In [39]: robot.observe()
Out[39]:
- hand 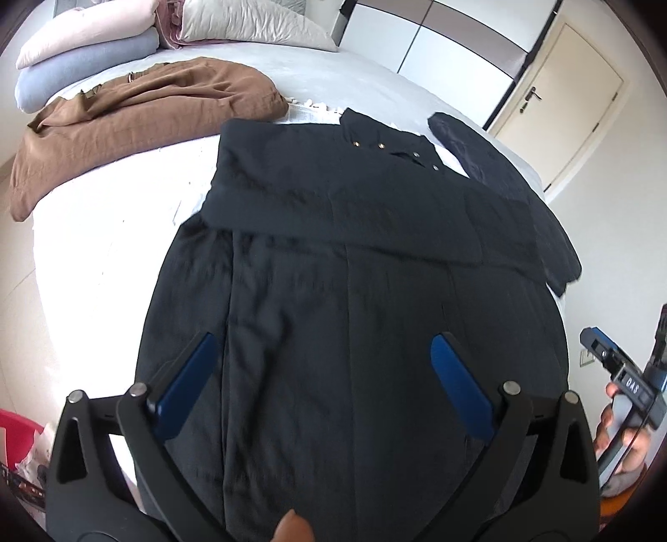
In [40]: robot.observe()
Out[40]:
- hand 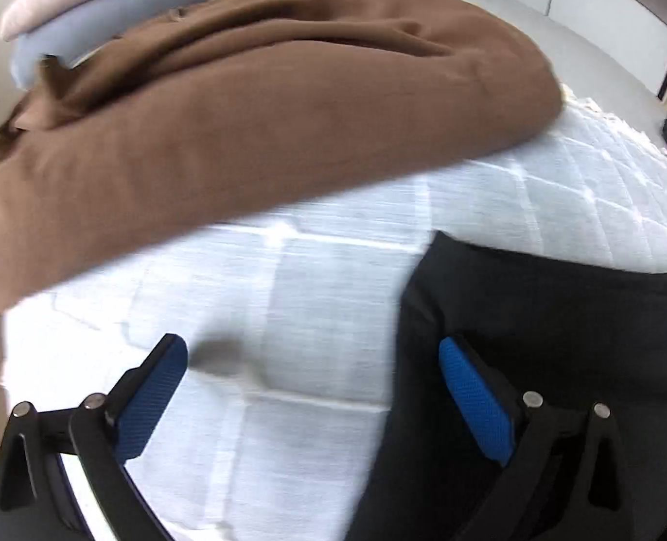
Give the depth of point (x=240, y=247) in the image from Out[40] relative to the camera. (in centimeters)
13.6
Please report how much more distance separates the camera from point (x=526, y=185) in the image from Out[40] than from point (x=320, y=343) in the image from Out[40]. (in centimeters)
3.6
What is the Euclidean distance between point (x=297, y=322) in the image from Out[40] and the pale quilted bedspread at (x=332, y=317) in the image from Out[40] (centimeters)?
1.4
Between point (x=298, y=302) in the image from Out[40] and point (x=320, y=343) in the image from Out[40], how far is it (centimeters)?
2.0
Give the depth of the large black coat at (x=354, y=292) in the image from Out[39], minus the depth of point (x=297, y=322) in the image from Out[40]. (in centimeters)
12.1
